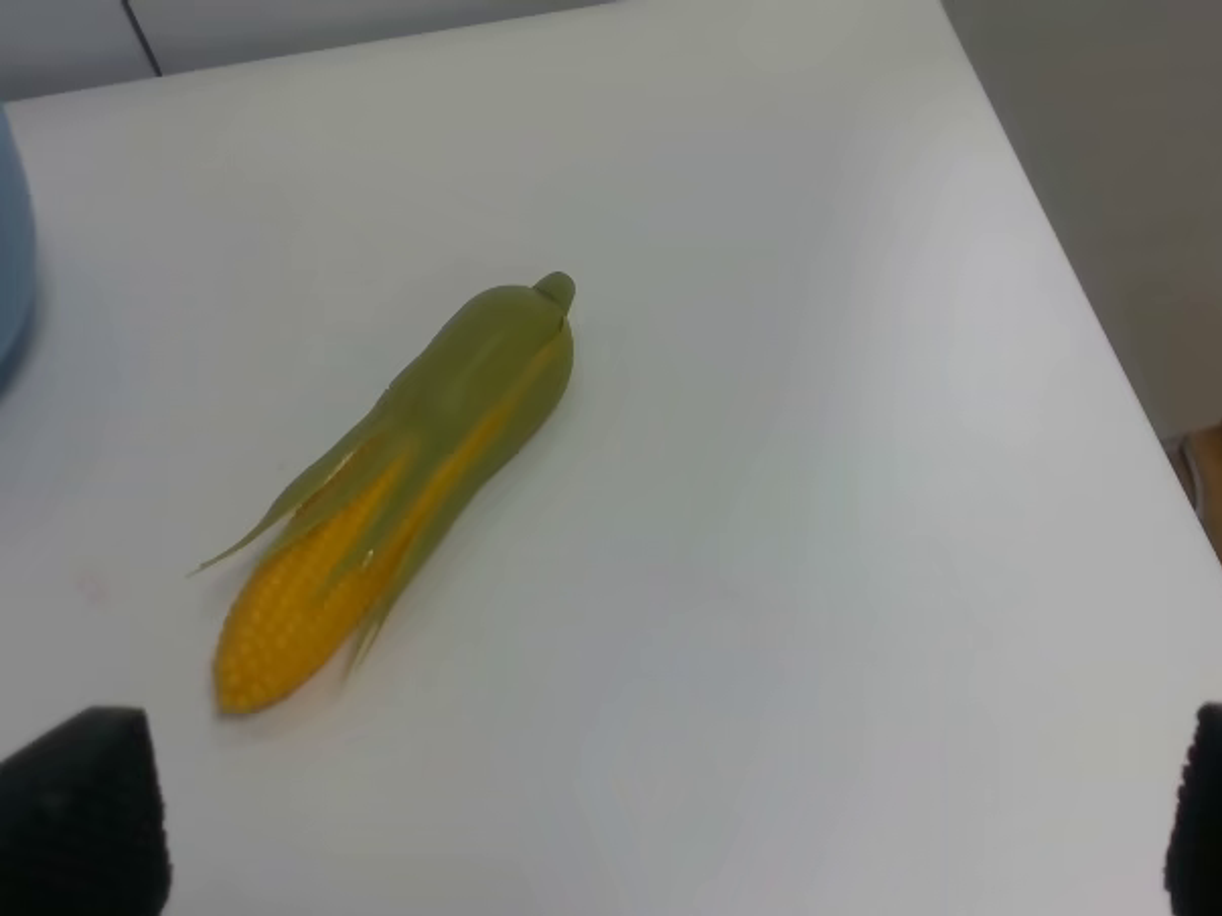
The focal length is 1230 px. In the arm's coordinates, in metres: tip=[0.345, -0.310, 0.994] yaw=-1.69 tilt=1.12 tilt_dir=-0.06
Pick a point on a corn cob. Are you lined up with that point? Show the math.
Corn cob: pixel (396, 493)
Where the gripper would land if lowered straight down: below the image
Offset right in the image: about -0.098 m
Offset up in the image: about 0.210 m
Image right, in the arm's axes = (cos(yaw), sin(yaw)) = (cos(-1.69), sin(-1.69)) = (-0.119, -0.993)
Image up, in the arm's axes = (-sin(yaw), cos(yaw)) = (0.993, -0.119)
Move = offset right * image right + offset up * image up = -0.098 * (-0.119, -0.993) + 0.210 * (0.993, -0.119) = (0.220, 0.072) m
Target = tip + move = (0.345, -0.310) + (0.220, 0.072) = (0.565, -0.238) m
Length of the move = sqrt(0.220^2 + 0.072^2) = 0.231 m
Lined up (within 0.02 m)? 0.231 >= 0.02, so no
